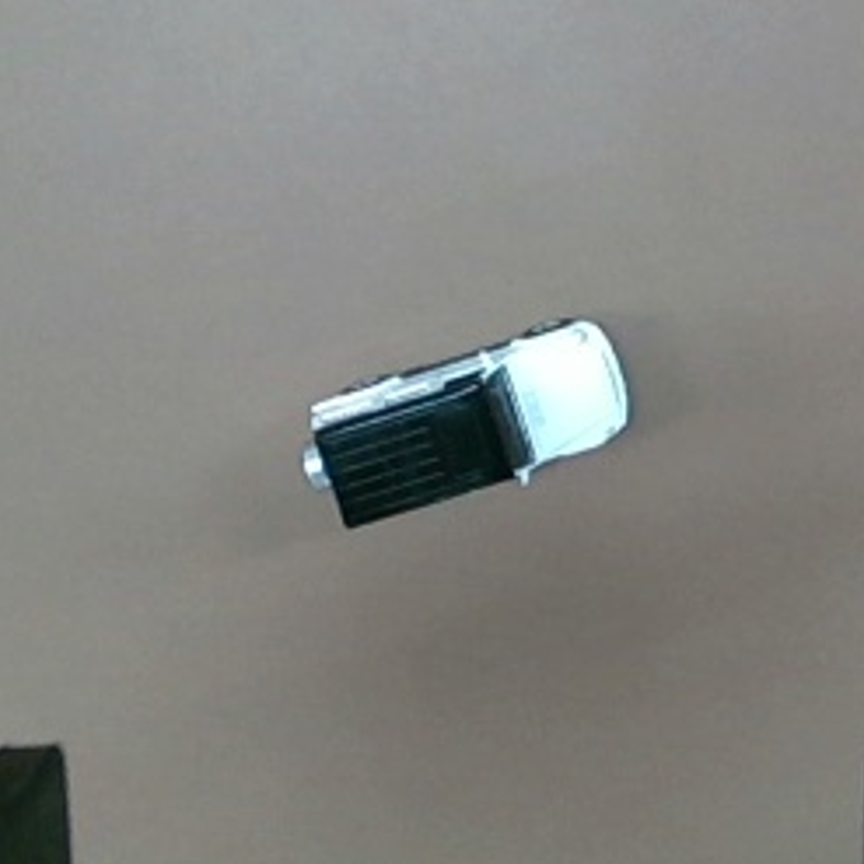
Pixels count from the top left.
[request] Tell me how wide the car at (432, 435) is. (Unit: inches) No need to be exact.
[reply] 2in
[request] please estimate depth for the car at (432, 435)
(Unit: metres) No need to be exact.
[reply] 0.52m
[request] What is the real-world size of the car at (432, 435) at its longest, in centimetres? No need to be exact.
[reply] 13cm
